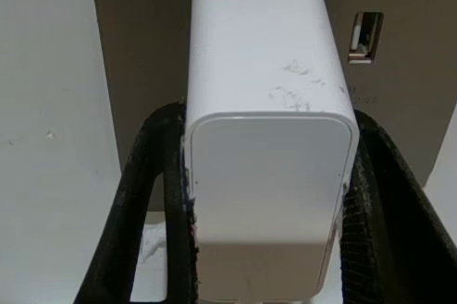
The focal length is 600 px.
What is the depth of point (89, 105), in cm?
15.9
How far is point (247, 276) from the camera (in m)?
0.128
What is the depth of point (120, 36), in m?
0.133
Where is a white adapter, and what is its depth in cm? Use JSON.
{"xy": [271, 134], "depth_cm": 10.1}
